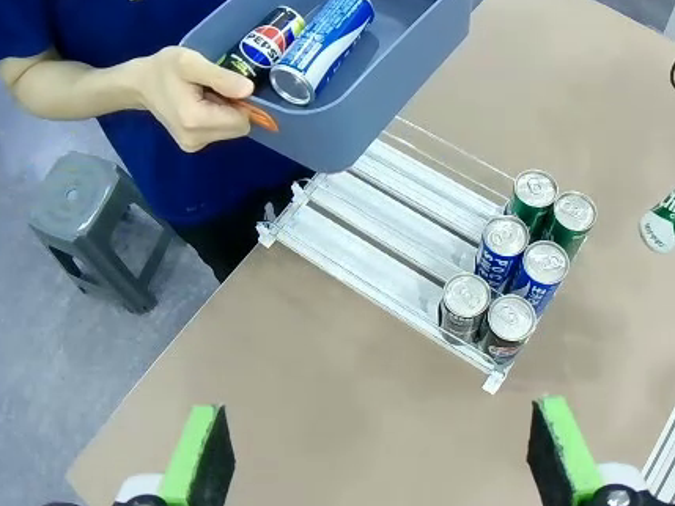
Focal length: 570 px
depth of the spot at (x=609, y=22)
In cm, please. Return JSON. -> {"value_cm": 90.7}
Depth to the spot at (x=239, y=497), please. In cm, please. Return JSON. -> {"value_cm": 64.6}
Let me know whether the spot at (x=241, y=194) is farther from the camera than 50 centimeters. Return JSON. -> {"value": true}
Straight-line distance, the spot at (x=542, y=352) to the dispenser at (x=376, y=209) (cm)? Return JSON. -> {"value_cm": 29.7}
Distance from camera to the spot at (x=82, y=30): does it exceed 20 centimeters? Return JSON. -> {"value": true}
